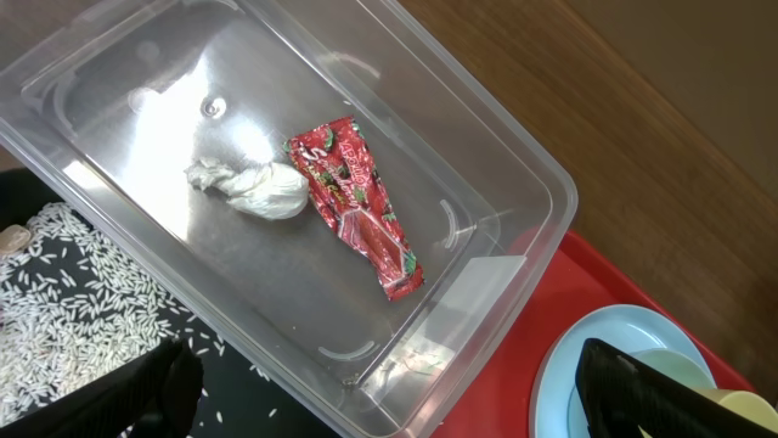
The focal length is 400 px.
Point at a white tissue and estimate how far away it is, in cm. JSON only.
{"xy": [265, 190], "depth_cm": 24.4}
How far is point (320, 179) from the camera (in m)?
0.280
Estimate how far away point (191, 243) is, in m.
0.261
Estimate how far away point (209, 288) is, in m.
0.244
